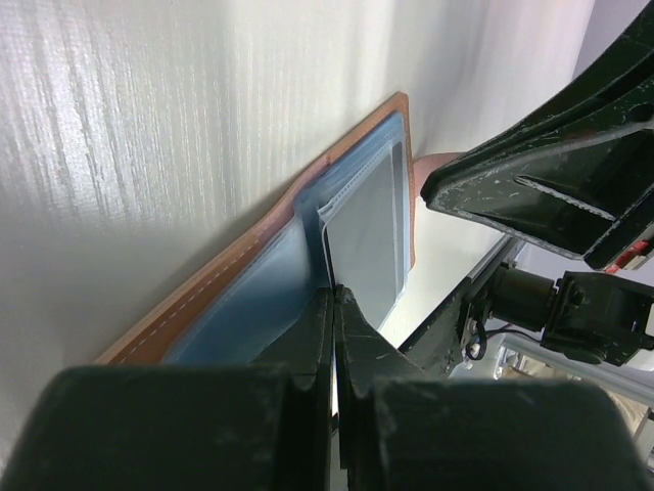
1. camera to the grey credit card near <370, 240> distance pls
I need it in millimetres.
168 millimetres
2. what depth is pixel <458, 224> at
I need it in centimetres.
31 centimetres
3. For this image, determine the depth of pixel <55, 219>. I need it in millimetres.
76 millimetres
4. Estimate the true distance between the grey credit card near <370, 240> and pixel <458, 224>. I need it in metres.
0.16 metres
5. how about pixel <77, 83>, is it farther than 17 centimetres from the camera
nope
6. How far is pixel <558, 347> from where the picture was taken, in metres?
0.40 metres
